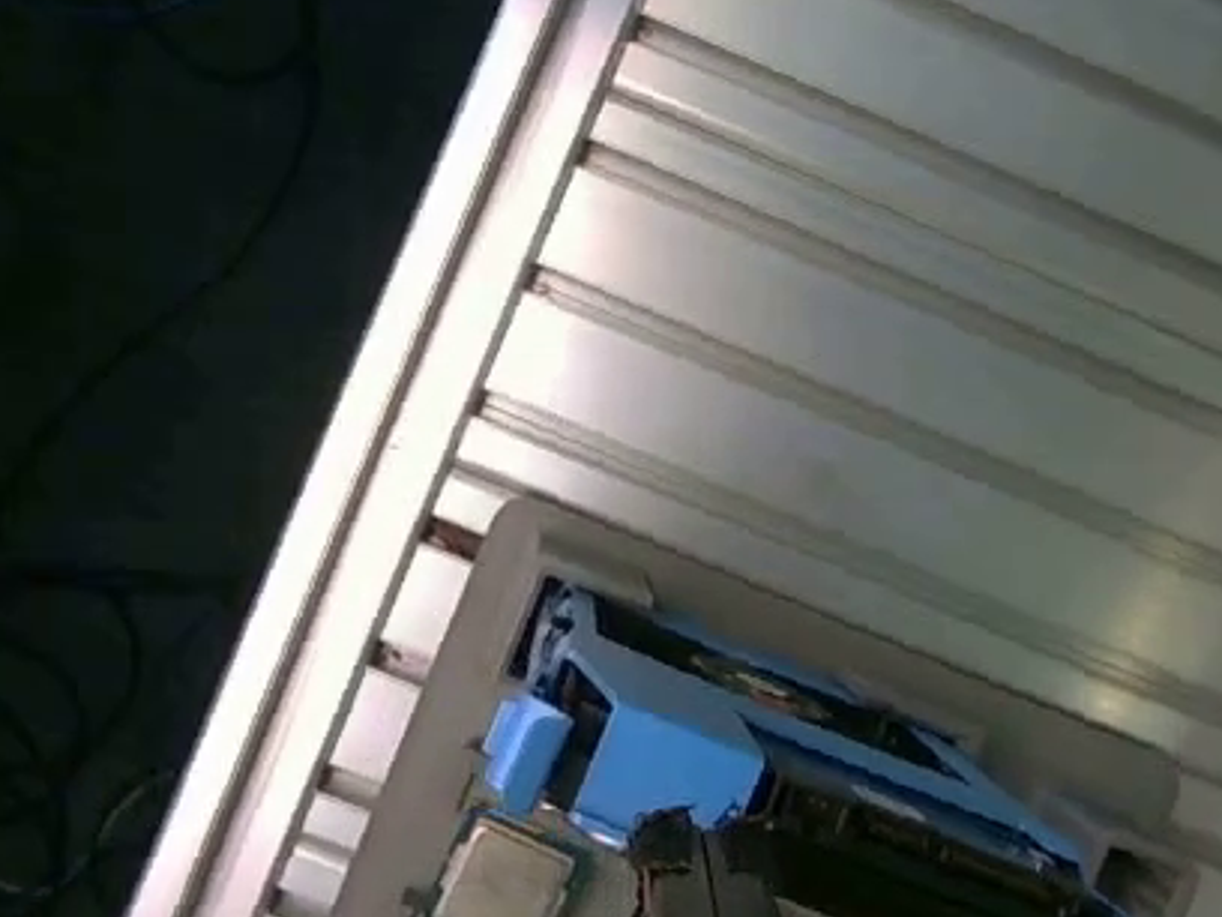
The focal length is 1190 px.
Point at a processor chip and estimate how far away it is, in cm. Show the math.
Location: (498, 885)
Opposite edges: (450, 859), (557, 912)
Span in the image = √((557 - 450)² + (912 - 859)²) = 119 px
Physical span ≈ 3.4 cm
Distance = focal length · physical span / span in the image = 1190 · 3.4 / 119 = 34.0 cm
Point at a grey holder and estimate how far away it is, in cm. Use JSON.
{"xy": [510, 546], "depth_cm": 34.2}
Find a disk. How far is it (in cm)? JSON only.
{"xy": [846, 786], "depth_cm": 20.3}
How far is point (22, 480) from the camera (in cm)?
114.8
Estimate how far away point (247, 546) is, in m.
1.16
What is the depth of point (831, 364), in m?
0.35
